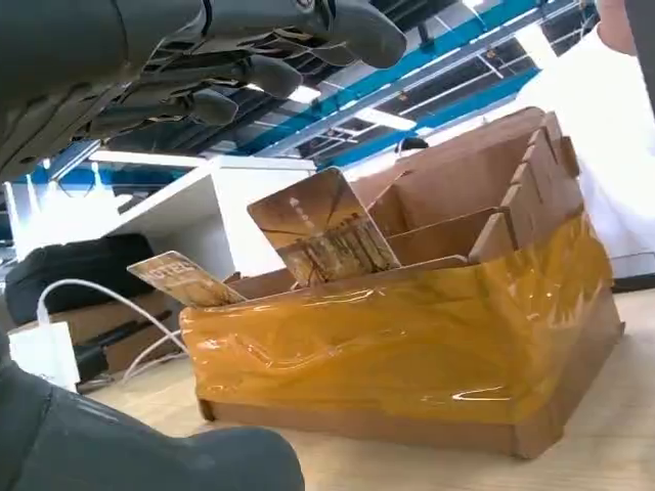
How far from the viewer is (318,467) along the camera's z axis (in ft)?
0.578

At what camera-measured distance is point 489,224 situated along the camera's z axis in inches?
6.35

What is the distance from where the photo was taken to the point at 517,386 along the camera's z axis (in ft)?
0.487

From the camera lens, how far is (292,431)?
220 millimetres

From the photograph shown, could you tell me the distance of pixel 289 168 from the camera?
0.656 m

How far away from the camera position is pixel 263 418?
235mm

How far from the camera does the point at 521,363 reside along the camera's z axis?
14.8cm

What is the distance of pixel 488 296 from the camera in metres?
0.145

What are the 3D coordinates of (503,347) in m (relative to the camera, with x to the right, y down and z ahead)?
(0.057, 0.034, 0.147)

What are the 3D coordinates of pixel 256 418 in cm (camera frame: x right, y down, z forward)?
(-4.0, 9.6, 24.0)

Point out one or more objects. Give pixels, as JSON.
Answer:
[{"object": "gold card", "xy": [323, 227]}]
